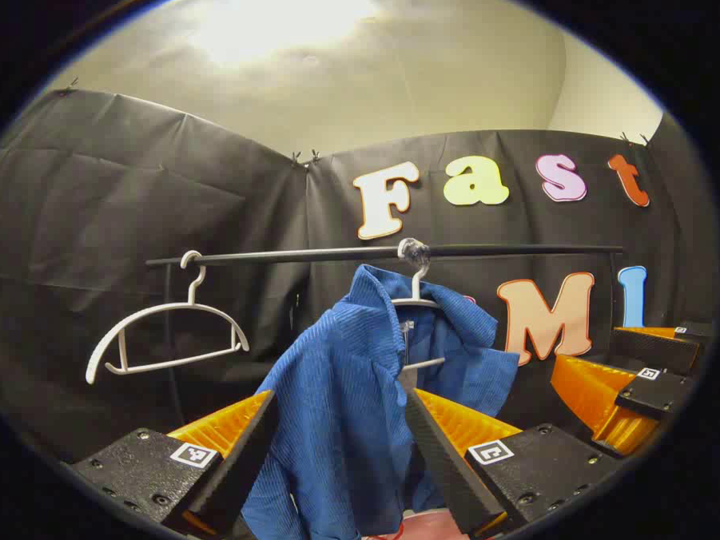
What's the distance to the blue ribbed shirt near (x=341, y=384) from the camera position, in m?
approx. 0.214 m
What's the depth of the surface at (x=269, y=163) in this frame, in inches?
approx. 38.6 in
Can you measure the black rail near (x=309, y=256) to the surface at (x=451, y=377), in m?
approx. 0.278 m
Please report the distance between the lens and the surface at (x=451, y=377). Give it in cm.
approx. 32.2 cm
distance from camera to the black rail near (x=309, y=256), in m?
approx. 0.331 m
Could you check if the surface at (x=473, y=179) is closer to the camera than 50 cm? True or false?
false
